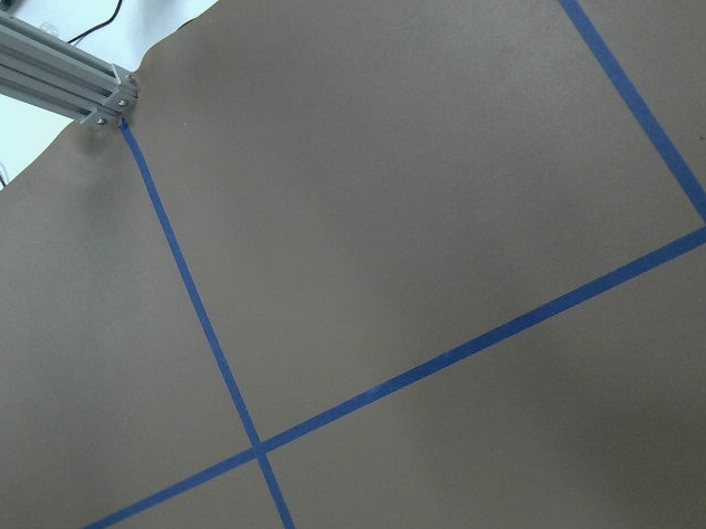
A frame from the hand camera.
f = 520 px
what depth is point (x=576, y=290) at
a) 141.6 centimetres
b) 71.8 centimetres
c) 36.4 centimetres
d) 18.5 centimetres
c) 36.4 centimetres
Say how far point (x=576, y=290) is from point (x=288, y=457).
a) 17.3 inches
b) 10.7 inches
b) 10.7 inches
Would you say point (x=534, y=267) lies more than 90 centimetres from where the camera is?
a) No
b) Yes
a) No
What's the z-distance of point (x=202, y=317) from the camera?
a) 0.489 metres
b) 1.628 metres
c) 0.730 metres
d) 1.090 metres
a) 0.489 metres
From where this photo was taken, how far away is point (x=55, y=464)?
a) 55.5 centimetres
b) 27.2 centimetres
a) 55.5 centimetres
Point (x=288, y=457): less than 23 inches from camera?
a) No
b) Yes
b) Yes
